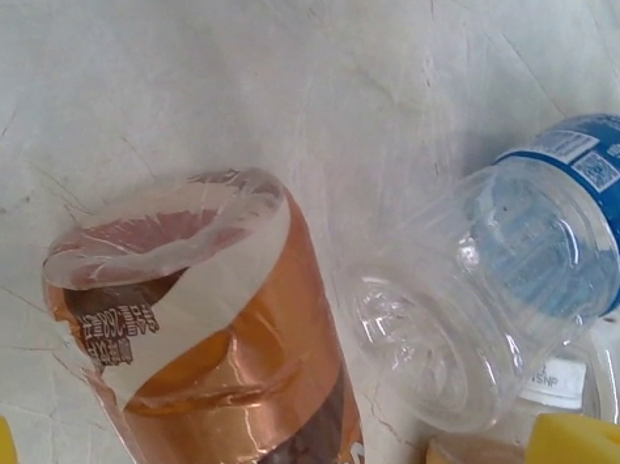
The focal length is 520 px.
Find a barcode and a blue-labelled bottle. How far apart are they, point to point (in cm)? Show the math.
Barcode: at (591, 167), depth ≈ 16.1 cm
Blue-labelled bottle: at (478, 285), depth ≈ 15.6 cm
Offset in the image plane ≈ 5.3 cm
Depth offset = 16.1 − 15.6 = 0.5 cm
Distance = √(offset in the image plane² + depth offset²) = √(5.3² + 0.5²) = 5.3 cm
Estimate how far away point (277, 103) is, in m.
0.16
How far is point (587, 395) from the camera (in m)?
0.20
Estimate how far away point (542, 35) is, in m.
0.22
